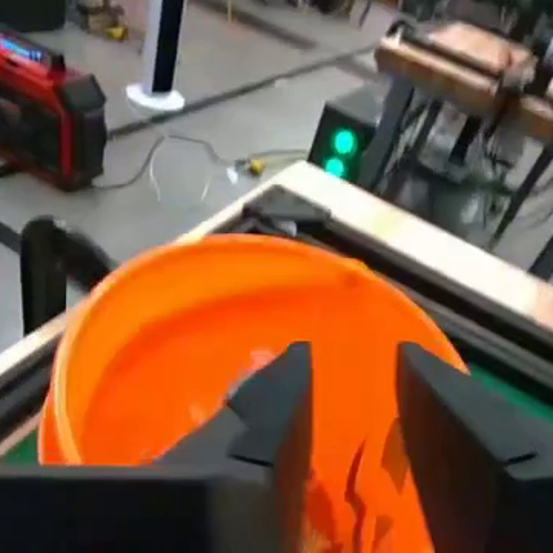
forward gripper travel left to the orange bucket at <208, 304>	0.108 m
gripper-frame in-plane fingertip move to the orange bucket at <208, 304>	0.058 m to the left; 0.031 m down
